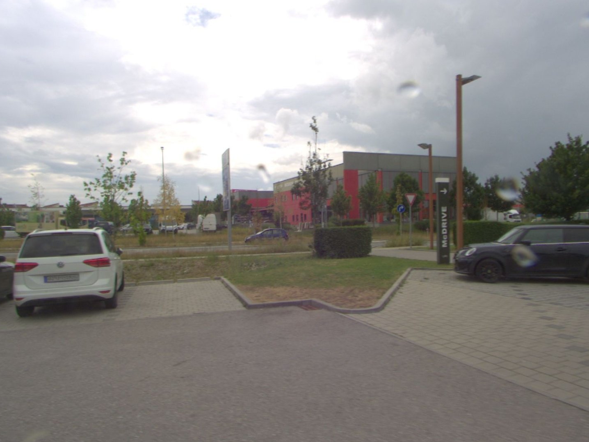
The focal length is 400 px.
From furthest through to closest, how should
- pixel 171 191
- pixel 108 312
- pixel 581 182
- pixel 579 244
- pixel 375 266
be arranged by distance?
pixel 171 191, pixel 581 182, pixel 375 266, pixel 579 244, pixel 108 312

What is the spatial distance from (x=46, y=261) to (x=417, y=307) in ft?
22.6

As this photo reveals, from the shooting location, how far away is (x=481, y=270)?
33.9 feet

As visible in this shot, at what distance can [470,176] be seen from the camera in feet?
207

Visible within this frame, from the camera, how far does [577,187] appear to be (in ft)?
81.2

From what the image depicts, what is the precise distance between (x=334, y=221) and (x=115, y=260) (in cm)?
4954

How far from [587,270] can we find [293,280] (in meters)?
7.20

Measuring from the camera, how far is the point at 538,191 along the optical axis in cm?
2623

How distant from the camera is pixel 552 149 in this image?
2686cm

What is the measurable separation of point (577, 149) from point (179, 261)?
25.1 m

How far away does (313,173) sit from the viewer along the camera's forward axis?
18.7 m

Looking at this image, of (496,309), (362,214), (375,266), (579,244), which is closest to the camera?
(496,309)

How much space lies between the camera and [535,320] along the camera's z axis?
6.41 meters

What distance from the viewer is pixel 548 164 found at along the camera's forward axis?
2543 cm

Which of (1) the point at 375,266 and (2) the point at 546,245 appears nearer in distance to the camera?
(2) the point at 546,245

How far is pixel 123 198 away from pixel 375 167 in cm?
5254

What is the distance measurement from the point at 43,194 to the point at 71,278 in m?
39.8

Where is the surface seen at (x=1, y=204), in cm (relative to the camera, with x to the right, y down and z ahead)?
(-3316, -174, 4530)

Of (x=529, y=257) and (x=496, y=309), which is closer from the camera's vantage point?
(x=496, y=309)

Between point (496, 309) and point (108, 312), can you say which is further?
point (108, 312)

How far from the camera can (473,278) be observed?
11394 millimetres

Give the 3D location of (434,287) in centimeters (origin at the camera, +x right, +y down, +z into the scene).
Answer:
(340, 155, 977)

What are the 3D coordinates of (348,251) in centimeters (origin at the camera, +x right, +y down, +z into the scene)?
(250, 136, 1861)
